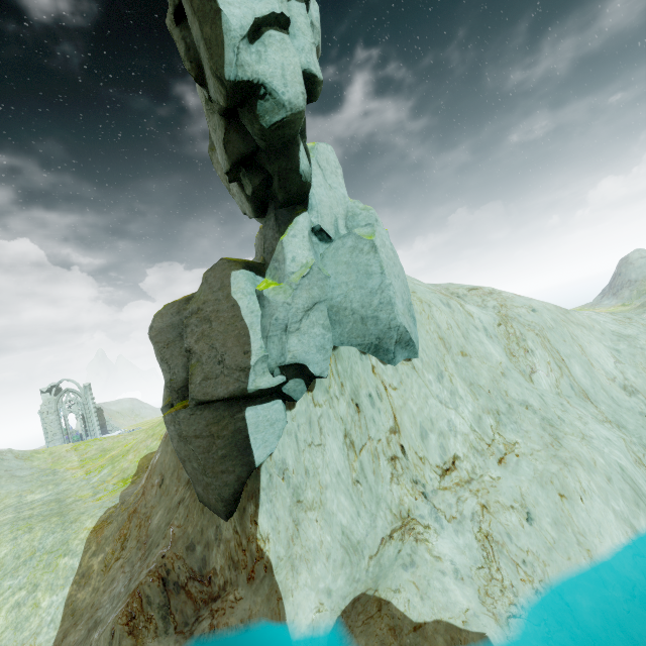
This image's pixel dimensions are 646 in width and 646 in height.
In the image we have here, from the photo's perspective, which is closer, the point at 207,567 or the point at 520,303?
the point at 207,567

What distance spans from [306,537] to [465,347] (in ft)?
35.2

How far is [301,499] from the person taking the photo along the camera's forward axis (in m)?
13.7

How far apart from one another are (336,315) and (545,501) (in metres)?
10.4

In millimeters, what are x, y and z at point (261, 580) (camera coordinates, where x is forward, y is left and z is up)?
(12875, 2434, -10280)

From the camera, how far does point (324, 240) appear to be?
15320 mm

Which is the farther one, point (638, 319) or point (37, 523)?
point (37, 523)

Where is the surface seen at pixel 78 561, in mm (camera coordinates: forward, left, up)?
(16531, 12528, -12218)

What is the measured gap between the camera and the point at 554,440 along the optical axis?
12672 millimetres

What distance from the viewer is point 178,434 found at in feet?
45.6

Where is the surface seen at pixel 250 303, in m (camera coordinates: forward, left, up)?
(14.59, 3.26, 0.89)

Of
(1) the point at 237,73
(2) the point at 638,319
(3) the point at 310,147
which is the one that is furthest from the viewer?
(2) the point at 638,319

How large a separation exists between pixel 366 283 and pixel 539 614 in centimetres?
1218

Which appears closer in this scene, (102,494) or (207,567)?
(207,567)

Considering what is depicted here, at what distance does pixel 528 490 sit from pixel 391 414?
214 inches

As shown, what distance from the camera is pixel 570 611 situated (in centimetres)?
973

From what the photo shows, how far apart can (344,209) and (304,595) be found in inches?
644

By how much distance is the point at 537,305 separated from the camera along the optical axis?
57.1 feet

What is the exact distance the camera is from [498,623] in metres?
9.30

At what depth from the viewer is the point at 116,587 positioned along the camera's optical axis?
14469mm

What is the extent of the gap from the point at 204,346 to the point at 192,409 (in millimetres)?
2745

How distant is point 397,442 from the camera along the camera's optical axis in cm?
1327

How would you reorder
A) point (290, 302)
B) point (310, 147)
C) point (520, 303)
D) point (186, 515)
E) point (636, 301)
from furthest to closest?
point (636, 301)
point (520, 303)
point (310, 147)
point (186, 515)
point (290, 302)
